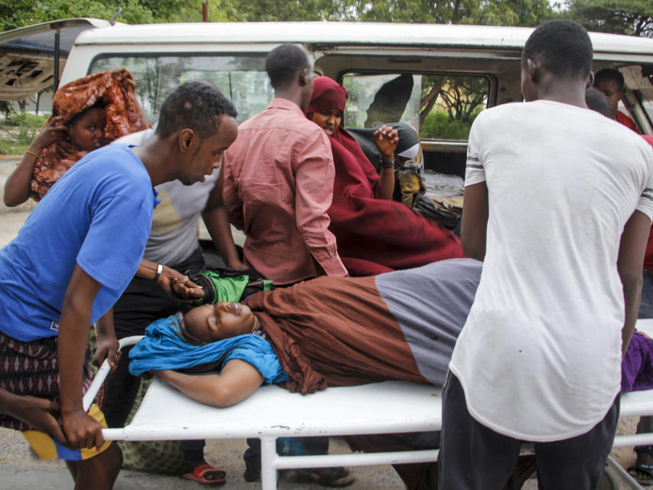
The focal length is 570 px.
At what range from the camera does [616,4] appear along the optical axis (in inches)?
650

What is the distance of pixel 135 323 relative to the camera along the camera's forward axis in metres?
2.27

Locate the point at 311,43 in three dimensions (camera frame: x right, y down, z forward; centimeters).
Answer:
(-8, -101, 284)

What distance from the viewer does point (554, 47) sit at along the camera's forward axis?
140 centimetres

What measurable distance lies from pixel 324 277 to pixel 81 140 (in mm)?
1167

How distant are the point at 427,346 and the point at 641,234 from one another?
766mm

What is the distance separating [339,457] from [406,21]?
14329 mm

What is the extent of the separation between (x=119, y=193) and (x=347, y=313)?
932mm

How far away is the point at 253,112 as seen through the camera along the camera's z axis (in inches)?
122

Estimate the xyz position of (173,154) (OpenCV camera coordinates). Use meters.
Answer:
(-0.42, -0.25, 1.54)

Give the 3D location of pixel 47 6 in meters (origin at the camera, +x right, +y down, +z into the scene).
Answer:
(-3.20, -2.74, 6.44)

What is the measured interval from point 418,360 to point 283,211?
2.78 feet

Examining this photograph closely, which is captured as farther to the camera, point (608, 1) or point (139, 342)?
point (608, 1)

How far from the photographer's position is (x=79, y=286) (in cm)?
135

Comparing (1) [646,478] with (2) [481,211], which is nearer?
(2) [481,211]

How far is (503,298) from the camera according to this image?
132 cm

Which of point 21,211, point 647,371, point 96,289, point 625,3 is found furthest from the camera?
point 625,3

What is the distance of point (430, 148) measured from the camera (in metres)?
4.81

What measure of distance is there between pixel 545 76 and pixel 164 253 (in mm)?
1567

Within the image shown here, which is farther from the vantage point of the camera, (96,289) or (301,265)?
(301,265)

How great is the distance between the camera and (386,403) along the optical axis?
5.96 feet

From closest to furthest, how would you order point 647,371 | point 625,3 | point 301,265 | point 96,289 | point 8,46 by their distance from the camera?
point 96,289 → point 647,371 → point 301,265 → point 8,46 → point 625,3

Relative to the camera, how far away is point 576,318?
4.22 feet
